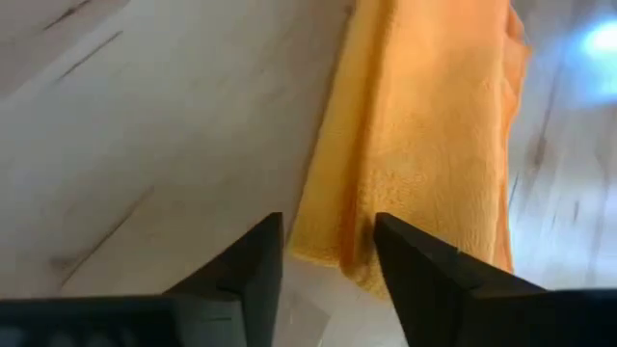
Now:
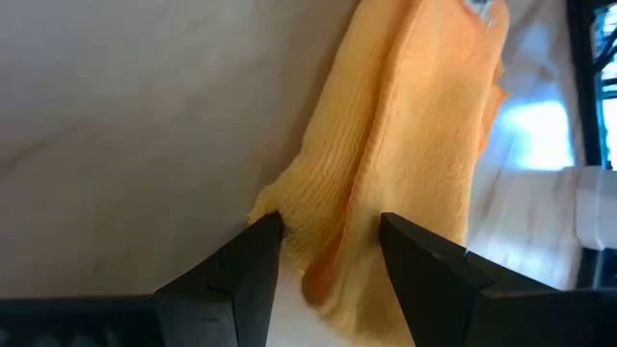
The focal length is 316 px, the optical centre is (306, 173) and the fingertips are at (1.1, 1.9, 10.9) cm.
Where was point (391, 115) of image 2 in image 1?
[386, 108]
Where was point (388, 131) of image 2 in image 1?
[385, 122]
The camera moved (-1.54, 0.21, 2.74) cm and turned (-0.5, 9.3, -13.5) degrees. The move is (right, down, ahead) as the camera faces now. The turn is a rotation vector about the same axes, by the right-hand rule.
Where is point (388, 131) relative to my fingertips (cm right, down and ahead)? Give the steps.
In image 1: (385, 122)
Lens distortion: small
With the camera's turn undone = (385, 122) rotated by (0.5, -9.3, 13.5) degrees = (342, 134)
Shift in x = 342 − 388 = -46 px
Pixels from centre = 342 − 306 = 36 px
Depth = (focal length × move right − pixels from centre × move ahead) ÷ shift = (316 × (-1.54) − 36 × 2.74) ÷ (-46) = (-486.64 − 98.64) ÷ (-46) = -585.28 ÷ (-46) = 12.7 cm
Right of the camera = (x − centre x) × depth ÷ focal length = (388 − 306) × 12.7 ÷ 316 = 3.3 cm
Down from the camera = (y − centre y) × depth ÷ focal length = (131 − 173) × 12.7 ÷ 316 = -1.7 cm
From the fingertips = (right, down, depth) − fingertips = (3.3, -1.7, 12.7) − (1.1, 1.9, 10.9) = (2.2, -3.6, 1.8) cm
Would the fingertips close on that exact spot? no
